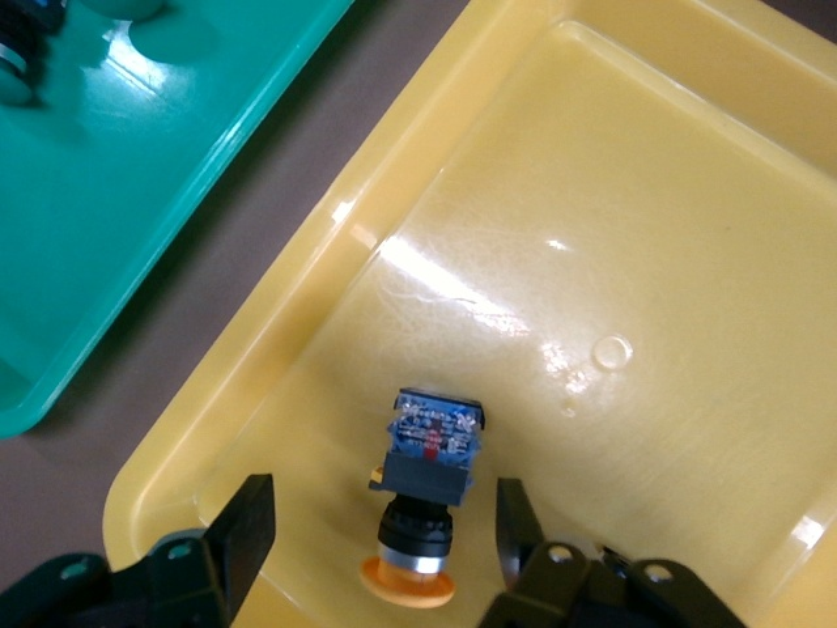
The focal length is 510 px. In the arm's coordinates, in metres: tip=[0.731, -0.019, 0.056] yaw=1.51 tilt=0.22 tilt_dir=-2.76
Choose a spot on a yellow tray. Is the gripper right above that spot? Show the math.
Yellow tray: at (577, 236)
Spot straight below the gripper: (400, 478)
Offset right in the picture: about 0.075 m
Offset up in the picture: about 0.098 m
Picture right, in the arm's axes = (cos(yaw), sin(yaw)) = (cos(1.51), sin(1.51)) = (0.061, 0.998)
Picture up, in the arm's axes = (-sin(yaw), cos(yaw)) = (-0.998, 0.061)
Move = offset right * picture right + offset up * picture up = 0.075 * (0.061, 0.998) + 0.098 * (-0.998, 0.061) = (-0.093, 0.081) m
Target = tip + move = (0.731, -0.019) + (-0.093, 0.081) = (0.638, 0.062) m
Length of the move = sqrt((-0.093)^2 + 0.081^2) = 0.123 m
Lined up (within 0.02 m)? 0.123 >= 0.02, so no
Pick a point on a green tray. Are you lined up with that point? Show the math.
Green tray: at (147, 107)
Spot straight below the gripper: (400, 478)
Offset right in the picture: about -0.127 m
Offset up in the picture: about 0.170 m
Picture right, in the arm's axes = (cos(yaw), sin(yaw)) = (cos(1.51), sin(1.51)) = (0.061, 0.998)
Picture up, in the arm's axes = (-sin(yaw), cos(yaw)) = (-0.998, 0.061)
Move = offset right * picture right + offset up * picture up = -0.127 * (0.061, 0.998) + 0.170 * (-0.998, 0.061) = (-0.177, -0.116) m
Target = tip + move = (0.731, -0.019) + (-0.177, -0.116) = (0.554, -0.135) m
Length of the move = sqrt((-0.177)^2 + (-0.116)^2) = 0.212 m
Lined up (within 0.02 m)? 0.212 >= 0.02, so no
